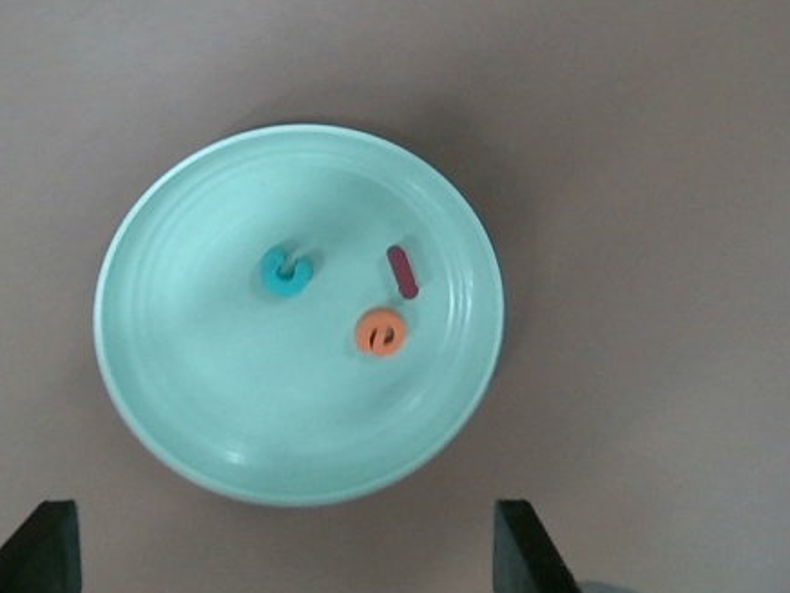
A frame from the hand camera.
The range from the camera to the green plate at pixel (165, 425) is 35.6 centimeters.
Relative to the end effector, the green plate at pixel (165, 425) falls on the left.
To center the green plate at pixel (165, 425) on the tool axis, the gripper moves 7.5 centimeters to the left and 4.4 centimeters down.
